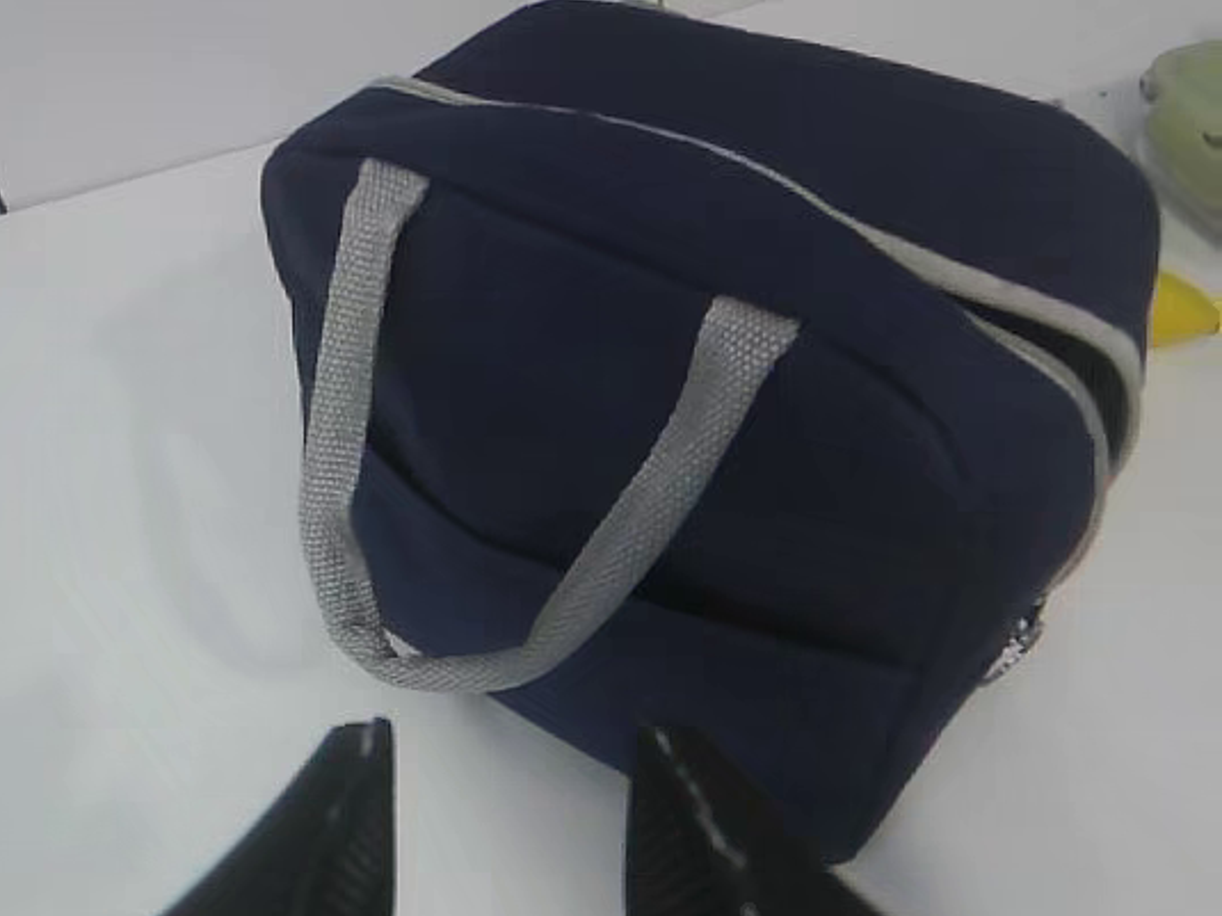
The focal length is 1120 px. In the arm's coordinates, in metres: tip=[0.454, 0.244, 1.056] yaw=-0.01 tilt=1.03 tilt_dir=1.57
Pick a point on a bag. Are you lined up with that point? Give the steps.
Bag: pixel (722, 382)
Going straight down, the gripper lands: below the image
Gap right in the image ≈ 0.041 m
Gap up in the image ≈ 0.108 m
Image right, in the arm's axes = (cos(yaw), sin(yaw)) = (cos(-0.01), sin(-0.01)) = (1.000, -0.010)
Image up, in the arm's axes = (-sin(yaw), cos(yaw)) = (0.010, 1.000)
Move = gap right × image right + gap up × image up = 0.041 × (1.000, -0.010) + 0.108 × (0.010, 1.000) = (0.042, 0.108) m
Target = tip + move = (0.454, 0.244) + (0.042, 0.108) = (0.496, 0.352) m
Distance to move = √(0.042² + 0.108²) = 0.116 m
Lined up (within 0.02 m)? 0.116 ≥ 0.02, so no
